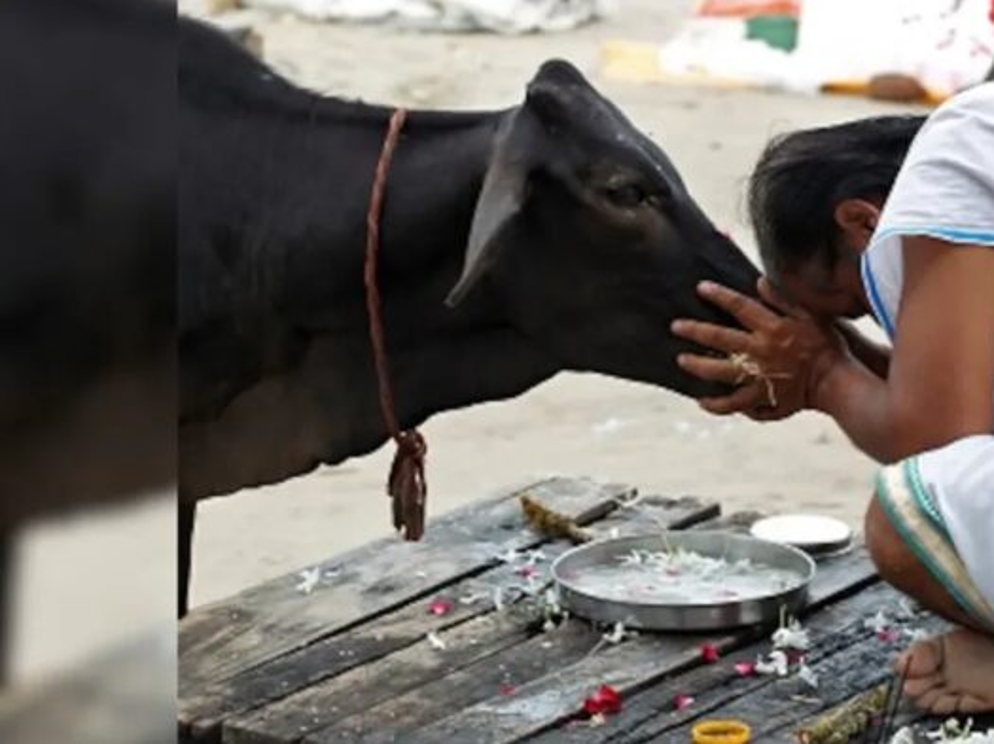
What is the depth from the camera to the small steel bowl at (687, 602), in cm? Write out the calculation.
Edges: (550, 573), (815, 573)
True size across the view: about 40.4 cm
Apparent size = 815 - 550 = 265 px
Focal length: about 2250 px
Distance from the camera = focal length * true size / apparent size = 2250 * 40.4 / 265 = 343.0 cm
